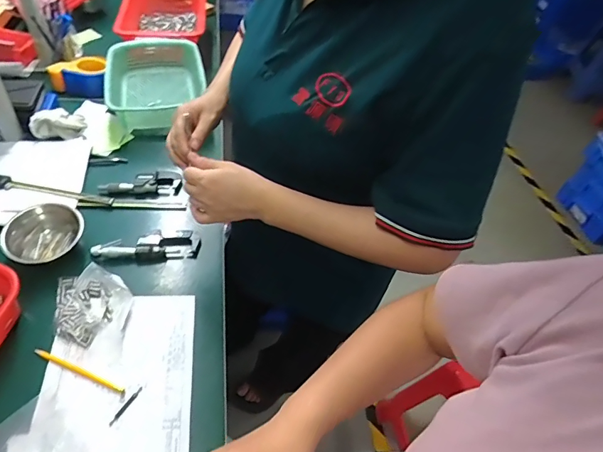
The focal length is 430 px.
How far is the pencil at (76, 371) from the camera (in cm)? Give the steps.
Edges: (34, 350), (125, 392)
Real size parallel to the image plane ≈ 14.7 cm
Size in the image = √((125 − 34)² + (392 − 350)²) = 100 px
Distance = focal length × real size ÷ size in the image = 430 × 14.7 ÷ 100 = 63.2 cm
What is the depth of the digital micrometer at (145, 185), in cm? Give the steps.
Edges: (98, 187), (182, 184)
Real size parallel to the image plane ≈ 16.9 cm
Size in the image = √((182 − 98)² + (187 − 184)²) = 84 px
Distance = focal length × real size ÷ size in the image = 430 × 16.9 ÷ 84 = 86.5 cm
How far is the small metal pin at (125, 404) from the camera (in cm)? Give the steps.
Edges: (142, 386), (109, 425)
Real size parallel to the image plane ≈ 7.2 cm
Size in the image = √((142 − 109)² + (425 − 386)²) = 51 px
Distance = focal length × real size ÷ size in the image = 430 × 7.2 ÷ 51 = 60.7 cm
